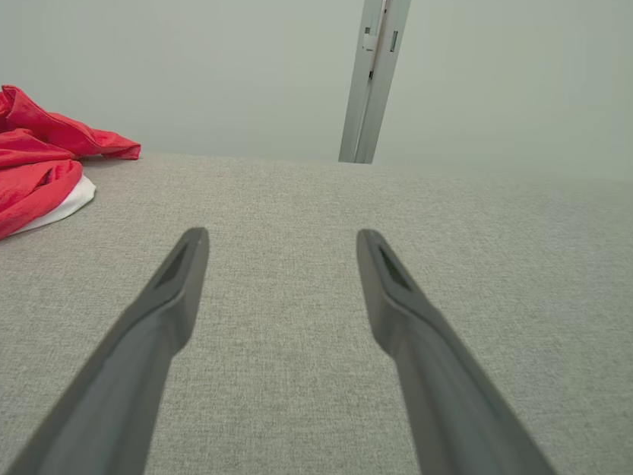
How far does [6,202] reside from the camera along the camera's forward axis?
26.4 centimetres

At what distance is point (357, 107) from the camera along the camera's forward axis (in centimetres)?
73.8

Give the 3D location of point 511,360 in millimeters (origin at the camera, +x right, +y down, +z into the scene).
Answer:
(120, 76, 246)

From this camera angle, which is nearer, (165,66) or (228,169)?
(228,169)

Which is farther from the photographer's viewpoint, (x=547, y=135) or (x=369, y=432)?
(x=547, y=135)

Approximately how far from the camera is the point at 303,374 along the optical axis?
0.216 metres

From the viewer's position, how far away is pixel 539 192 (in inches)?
18.31

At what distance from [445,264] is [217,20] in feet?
1.887

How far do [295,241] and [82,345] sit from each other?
0.172m

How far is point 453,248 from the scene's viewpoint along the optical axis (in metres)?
0.331

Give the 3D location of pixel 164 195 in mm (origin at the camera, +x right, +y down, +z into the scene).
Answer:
(-149, -41, 347)

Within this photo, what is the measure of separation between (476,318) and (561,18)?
2.294 feet

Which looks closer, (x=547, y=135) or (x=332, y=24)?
(x=332, y=24)

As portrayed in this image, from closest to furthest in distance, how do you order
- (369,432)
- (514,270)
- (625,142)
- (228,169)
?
(369,432) < (514,270) < (228,169) < (625,142)

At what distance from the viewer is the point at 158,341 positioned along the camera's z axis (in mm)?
71

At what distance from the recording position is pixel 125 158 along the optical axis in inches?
16.49

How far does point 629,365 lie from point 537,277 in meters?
0.081

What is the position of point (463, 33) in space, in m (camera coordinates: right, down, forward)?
(0.265, -0.372, 0.681)

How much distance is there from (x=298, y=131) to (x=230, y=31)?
8.89 inches

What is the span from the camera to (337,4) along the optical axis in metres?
0.628

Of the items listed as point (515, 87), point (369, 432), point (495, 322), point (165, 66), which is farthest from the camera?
point (515, 87)

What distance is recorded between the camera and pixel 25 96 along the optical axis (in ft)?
1.107

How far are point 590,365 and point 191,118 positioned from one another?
2.290 ft
